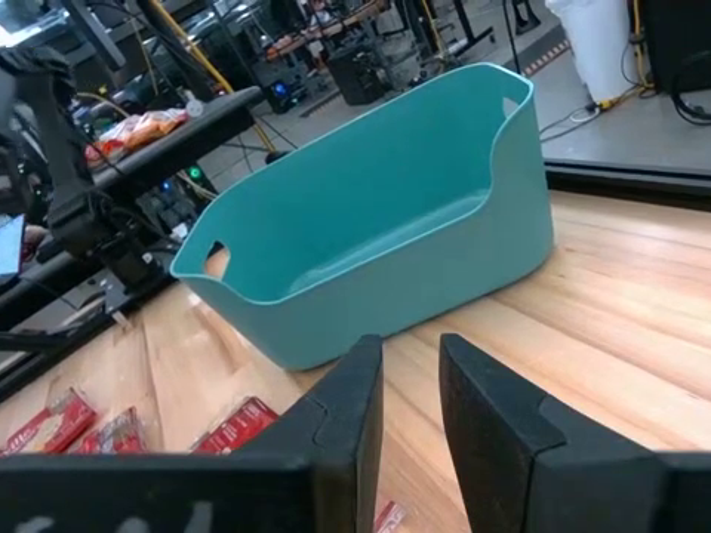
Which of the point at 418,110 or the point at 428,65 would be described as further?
the point at 428,65

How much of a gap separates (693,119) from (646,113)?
306mm

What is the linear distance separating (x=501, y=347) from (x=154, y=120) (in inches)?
38.66

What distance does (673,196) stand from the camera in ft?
1.075

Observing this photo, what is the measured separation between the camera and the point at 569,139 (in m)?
2.429

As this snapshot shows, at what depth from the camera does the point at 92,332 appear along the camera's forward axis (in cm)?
69.2

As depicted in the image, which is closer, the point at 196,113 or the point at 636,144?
the point at 196,113

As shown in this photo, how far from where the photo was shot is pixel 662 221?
1.069 feet

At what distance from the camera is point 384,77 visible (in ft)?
13.298

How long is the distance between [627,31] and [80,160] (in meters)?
2.530

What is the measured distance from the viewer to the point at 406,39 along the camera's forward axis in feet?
13.294

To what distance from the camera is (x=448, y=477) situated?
0.819 feet

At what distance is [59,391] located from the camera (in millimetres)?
605

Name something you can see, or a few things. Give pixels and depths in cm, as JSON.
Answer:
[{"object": "basket", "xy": [388, 279], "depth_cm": 33.0}]

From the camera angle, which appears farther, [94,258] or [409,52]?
[409,52]

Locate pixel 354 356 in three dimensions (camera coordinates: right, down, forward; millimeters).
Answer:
(0, 17, 94)

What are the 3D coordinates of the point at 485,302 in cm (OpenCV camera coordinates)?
(9.5, 2.7, 35.0)

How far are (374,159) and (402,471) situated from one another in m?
0.289
